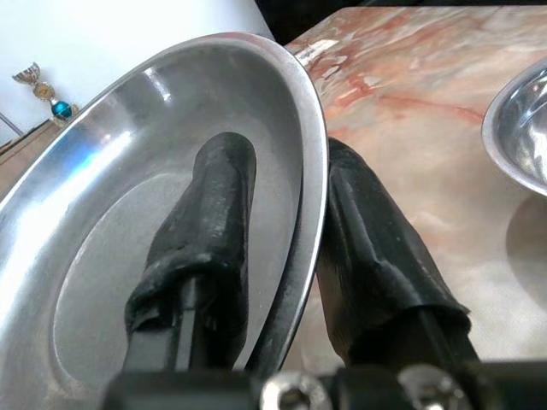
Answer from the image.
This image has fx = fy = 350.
Weighing the surface at x=415, y=132 against the surface at x=226, y=137 for camera distance, the nearer is the surface at x=226, y=137.
Weighing the surface at x=46, y=249 against the surface at x=224, y=110 for camera distance, the nearer is the surface at x=224, y=110.
Weighing the surface at x=79, y=203 against the surface at x=99, y=342 for camera distance, the nearer is the surface at x=99, y=342.
